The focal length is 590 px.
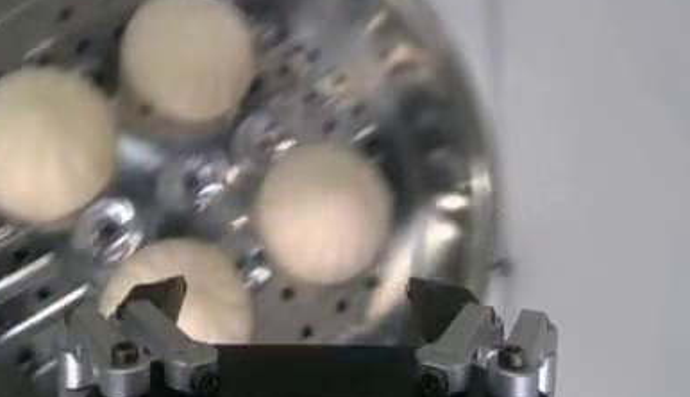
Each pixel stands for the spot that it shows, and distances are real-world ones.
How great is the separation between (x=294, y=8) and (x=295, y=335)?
0.198m

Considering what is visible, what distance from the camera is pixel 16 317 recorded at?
10.71 inches

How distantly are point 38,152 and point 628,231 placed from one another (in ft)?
1.858

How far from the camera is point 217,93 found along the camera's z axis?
0.322 m

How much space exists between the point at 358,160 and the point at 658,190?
1.530ft

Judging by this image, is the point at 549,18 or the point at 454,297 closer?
the point at 454,297

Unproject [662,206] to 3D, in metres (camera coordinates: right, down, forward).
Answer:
(0.326, 0.006, 0.660)

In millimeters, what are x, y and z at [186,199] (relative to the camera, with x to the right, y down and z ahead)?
(-88, 0, 322)

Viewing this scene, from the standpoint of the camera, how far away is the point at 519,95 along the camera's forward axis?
2.073ft

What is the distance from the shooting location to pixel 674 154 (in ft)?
2.264

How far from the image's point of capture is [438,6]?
25.07 inches

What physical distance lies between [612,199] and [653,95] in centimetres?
15.7

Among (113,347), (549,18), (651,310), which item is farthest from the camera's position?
(549,18)

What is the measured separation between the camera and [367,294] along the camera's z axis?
13.88 inches

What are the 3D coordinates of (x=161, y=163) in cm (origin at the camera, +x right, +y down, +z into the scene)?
(-10.2, -1.9, 32.1)

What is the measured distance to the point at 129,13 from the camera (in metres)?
0.334

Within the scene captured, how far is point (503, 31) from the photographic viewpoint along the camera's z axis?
2.139ft

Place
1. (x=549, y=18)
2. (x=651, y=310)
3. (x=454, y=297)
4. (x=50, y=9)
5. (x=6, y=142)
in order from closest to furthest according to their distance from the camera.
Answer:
(x=454, y=297), (x=6, y=142), (x=50, y=9), (x=651, y=310), (x=549, y=18)

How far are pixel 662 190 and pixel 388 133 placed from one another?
42.7 cm

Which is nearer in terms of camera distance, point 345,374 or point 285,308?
point 345,374

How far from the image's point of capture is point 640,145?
0.676 meters

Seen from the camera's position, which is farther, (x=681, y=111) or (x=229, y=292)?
(x=681, y=111)

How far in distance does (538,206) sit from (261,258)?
35.6 centimetres
